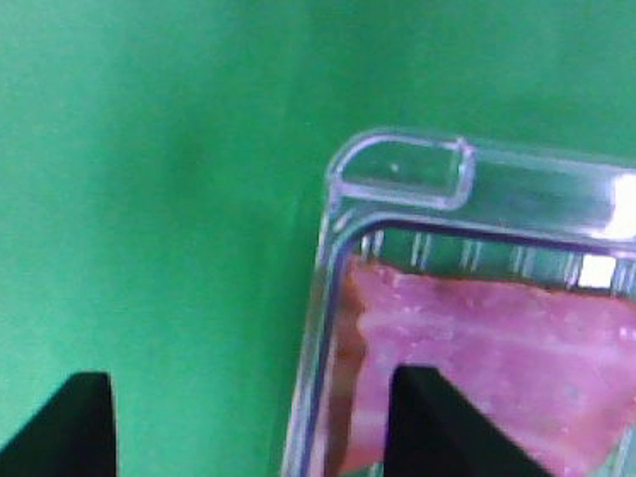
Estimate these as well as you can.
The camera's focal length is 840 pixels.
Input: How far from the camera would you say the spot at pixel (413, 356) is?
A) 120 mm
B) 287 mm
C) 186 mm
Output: C
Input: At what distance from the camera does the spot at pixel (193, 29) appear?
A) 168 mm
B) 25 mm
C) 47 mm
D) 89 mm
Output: A
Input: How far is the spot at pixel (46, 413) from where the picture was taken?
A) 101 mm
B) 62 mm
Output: A
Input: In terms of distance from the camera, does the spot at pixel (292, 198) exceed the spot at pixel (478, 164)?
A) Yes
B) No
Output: A
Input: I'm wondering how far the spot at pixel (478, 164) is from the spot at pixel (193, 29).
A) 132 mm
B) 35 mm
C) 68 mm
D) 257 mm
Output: C
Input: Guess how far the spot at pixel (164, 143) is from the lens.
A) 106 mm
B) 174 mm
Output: B
